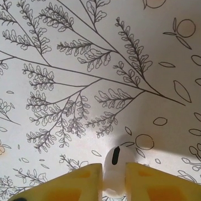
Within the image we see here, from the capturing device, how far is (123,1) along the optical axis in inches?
3.34

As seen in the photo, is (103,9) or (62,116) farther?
(62,116)

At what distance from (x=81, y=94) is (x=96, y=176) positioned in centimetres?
4.2

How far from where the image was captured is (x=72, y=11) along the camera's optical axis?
0.09m

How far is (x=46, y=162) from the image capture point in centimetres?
13.3

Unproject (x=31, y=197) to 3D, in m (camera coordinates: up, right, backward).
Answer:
(-0.029, -0.020, -0.067)

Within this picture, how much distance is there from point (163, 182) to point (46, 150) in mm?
77

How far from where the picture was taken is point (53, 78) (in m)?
0.11

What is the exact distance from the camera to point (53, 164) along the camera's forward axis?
13.2 centimetres

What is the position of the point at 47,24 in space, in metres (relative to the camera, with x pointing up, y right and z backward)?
(0.035, -0.024, -0.100)

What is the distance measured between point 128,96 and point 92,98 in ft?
0.06

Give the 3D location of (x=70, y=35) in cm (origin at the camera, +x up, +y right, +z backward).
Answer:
(2.9, -1.4, -9.8)

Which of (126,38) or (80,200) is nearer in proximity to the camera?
(80,200)

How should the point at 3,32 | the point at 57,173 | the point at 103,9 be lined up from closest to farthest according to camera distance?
the point at 103,9, the point at 3,32, the point at 57,173

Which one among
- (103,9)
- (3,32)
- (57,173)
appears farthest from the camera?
(57,173)

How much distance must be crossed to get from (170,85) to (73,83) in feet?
0.15

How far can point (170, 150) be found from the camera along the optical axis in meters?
0.10

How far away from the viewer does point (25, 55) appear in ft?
0.36

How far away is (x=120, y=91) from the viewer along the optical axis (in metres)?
0.10

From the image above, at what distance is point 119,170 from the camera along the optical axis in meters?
0.11

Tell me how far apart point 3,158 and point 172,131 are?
0.11 m
